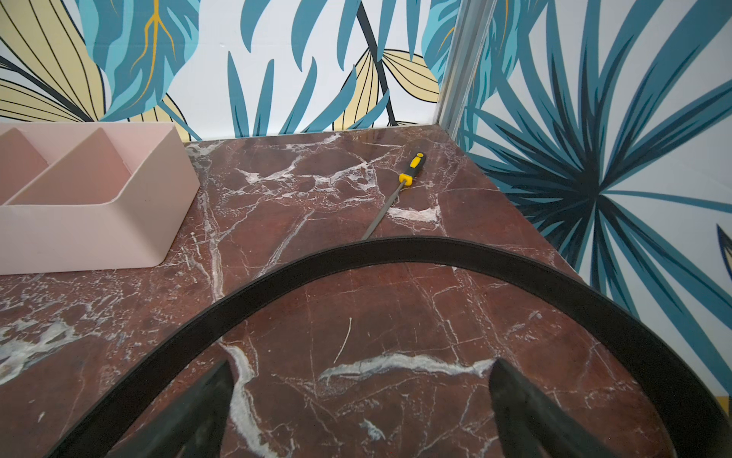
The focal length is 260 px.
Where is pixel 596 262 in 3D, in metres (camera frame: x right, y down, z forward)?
(0.254, 0.036, 0.275)

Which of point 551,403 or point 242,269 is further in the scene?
point 242,269

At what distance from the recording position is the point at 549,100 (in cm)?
30.0

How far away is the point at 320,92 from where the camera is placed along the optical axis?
1.343 ft

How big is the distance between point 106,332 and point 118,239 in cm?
6.5

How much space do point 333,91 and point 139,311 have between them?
0.363 metres

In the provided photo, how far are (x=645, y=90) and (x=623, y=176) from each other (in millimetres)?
68

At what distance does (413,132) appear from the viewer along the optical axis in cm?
42.6

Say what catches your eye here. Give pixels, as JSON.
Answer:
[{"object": "yellow-handled screwdriver", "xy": [411, 166]}]

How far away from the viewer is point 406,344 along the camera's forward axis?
0.196 m

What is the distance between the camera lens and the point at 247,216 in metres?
0.276

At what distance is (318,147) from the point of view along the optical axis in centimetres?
37.6

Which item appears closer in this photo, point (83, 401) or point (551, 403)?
point (551, 403)

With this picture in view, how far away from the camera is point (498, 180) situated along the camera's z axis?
39.3 centimetres

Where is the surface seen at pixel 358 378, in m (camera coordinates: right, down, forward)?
(-0.001, 0.099, 0.179)

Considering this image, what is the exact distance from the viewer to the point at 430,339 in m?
0.199

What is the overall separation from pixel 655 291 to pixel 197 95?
1.858 feet

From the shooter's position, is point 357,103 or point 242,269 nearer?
point 242,269
